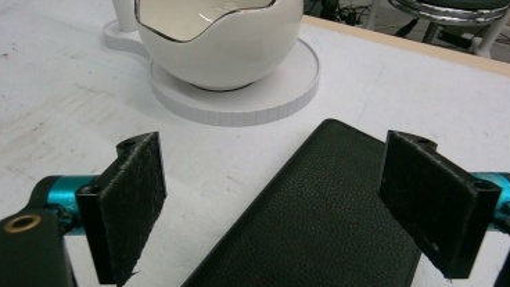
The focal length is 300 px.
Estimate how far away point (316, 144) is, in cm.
21.5
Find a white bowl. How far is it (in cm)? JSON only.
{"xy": [221, 42], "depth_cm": 20.1}
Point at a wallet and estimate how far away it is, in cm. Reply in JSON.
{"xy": [305, 269], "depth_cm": 15.3}
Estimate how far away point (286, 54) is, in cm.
24.3
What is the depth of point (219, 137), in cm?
24.5
